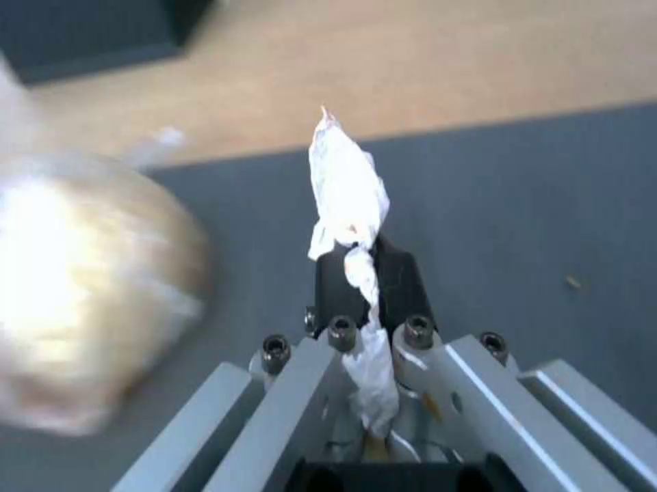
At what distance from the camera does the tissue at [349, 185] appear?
4.9 inches.

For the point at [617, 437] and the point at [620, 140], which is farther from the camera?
The point at [620, 140].

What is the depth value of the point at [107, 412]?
5.6 inches.

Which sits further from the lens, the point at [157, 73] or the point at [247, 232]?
The point at [157, 73].

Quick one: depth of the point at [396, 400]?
3.6 inches.

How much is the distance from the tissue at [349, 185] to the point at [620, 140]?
6.8 inches.

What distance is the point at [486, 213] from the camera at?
6.8 inches.

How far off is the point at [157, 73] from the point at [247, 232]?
8.3 inches.

